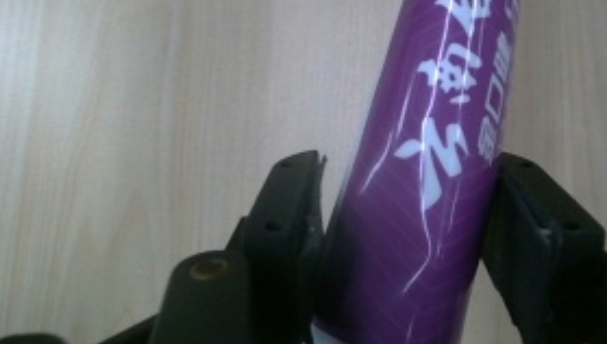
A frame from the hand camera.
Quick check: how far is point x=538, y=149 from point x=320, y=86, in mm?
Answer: approximately 74 mm
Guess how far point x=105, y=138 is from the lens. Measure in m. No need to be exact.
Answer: approximately 0.19 m
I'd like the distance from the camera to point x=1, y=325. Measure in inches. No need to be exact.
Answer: approximately 8 in
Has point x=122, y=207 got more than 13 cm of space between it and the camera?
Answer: yes
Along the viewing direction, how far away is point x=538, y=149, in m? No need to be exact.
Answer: approximately 0.14 m
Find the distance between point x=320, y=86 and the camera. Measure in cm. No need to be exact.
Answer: approximately 16 cm
